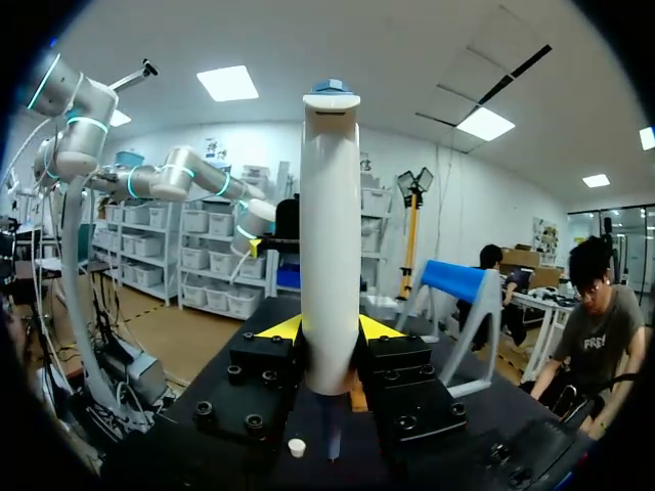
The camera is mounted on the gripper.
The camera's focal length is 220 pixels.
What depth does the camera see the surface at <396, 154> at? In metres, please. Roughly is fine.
Roughly 2.70 metres from the viewpoint.
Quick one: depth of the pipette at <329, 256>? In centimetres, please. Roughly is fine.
Depth: 8 centimetres.
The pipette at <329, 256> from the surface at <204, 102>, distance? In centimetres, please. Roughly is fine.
The distance is about 311 centimetres.
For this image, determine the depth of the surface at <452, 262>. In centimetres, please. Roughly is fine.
271 centimetres or so.
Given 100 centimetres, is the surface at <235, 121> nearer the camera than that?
no
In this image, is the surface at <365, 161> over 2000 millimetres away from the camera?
yes
